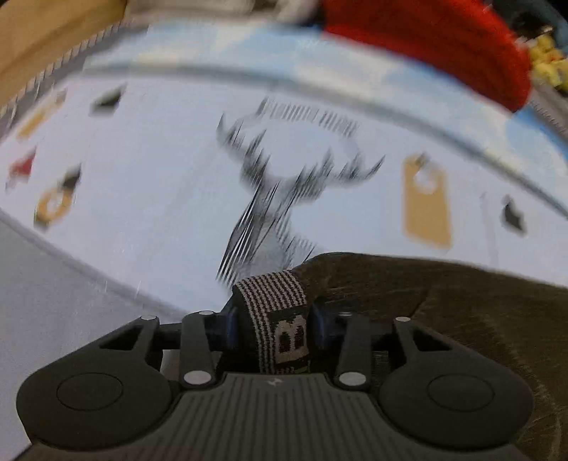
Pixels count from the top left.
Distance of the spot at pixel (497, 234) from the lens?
23.5 cm, roughly.
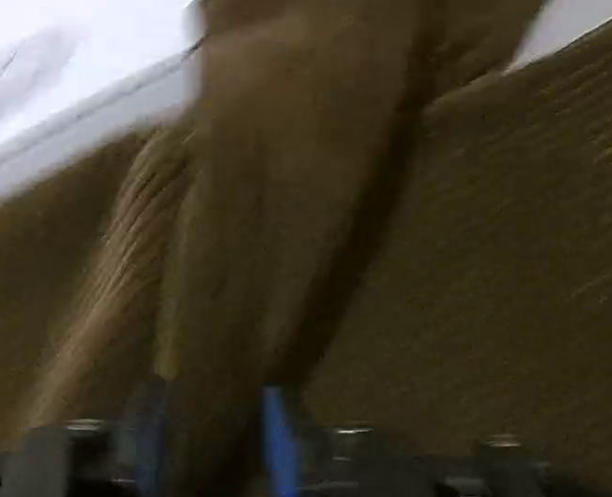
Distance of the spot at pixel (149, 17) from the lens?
40.3 cm, roughly.
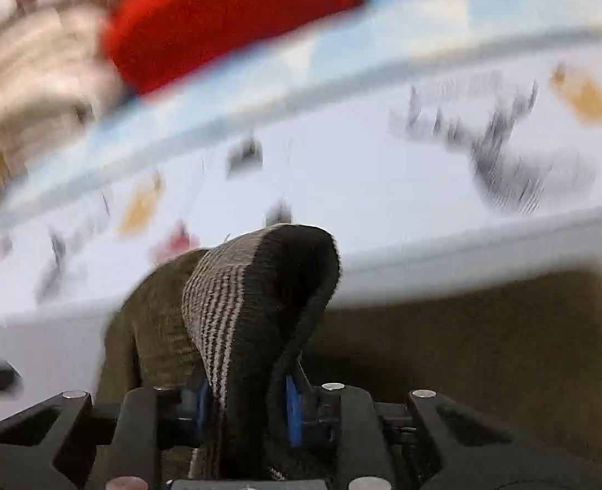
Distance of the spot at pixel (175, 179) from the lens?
56.3 cm, roughly.
